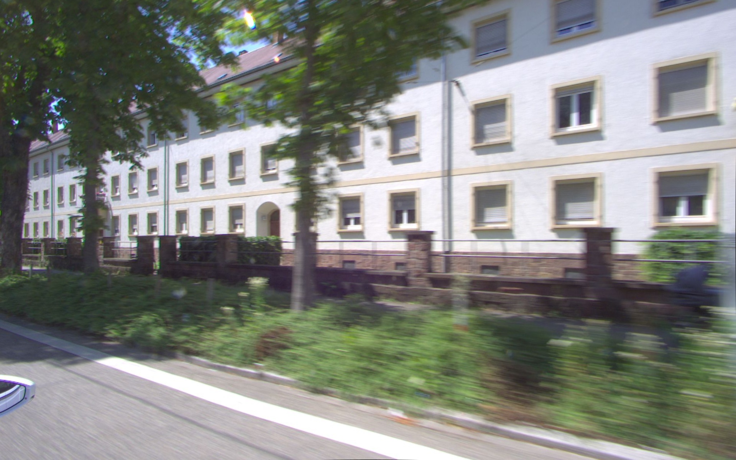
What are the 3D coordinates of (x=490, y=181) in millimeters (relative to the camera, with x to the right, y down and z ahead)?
(4446, -1963, 13718)

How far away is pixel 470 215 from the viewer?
14.1m

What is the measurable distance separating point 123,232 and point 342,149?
3007 centimetres

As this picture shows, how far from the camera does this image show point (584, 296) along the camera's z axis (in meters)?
6.85

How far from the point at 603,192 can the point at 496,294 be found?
684cm

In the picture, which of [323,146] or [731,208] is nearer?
[323,146]

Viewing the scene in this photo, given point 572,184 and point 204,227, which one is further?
point 204,227

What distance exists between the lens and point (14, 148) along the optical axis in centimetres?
1167

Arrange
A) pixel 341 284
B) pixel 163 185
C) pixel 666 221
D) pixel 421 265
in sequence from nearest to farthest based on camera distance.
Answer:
1. pixel 421 265
2. pixel 341 284
3. pixel 666 221
4. pixel 163 185

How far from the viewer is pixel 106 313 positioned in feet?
21.3

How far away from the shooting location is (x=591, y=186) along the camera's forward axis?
1215cm

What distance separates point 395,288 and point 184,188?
2045cm

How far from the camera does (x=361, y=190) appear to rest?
1684 centimetres

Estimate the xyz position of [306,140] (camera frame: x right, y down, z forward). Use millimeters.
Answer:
(-851, -1284, 5195)

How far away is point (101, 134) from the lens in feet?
27.2

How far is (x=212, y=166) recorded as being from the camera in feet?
75.9

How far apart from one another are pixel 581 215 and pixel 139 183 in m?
28.4

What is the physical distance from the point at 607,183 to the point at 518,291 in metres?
6.80

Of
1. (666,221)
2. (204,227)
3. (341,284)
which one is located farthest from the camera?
(204,227)

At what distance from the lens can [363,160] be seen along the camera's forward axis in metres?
16.8

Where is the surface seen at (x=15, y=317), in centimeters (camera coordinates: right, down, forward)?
(-737, 161, 785)

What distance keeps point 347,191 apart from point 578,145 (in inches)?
367
